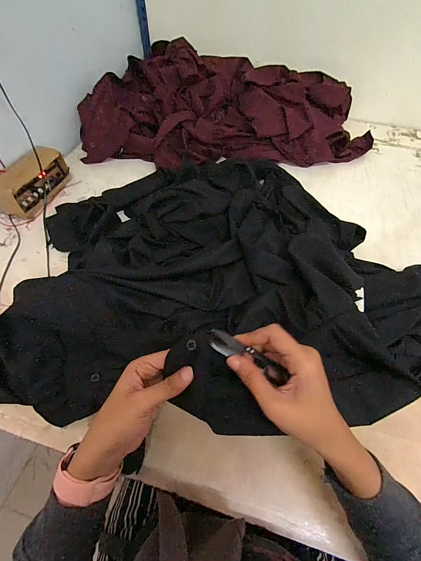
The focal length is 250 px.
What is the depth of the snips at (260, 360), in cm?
26.4
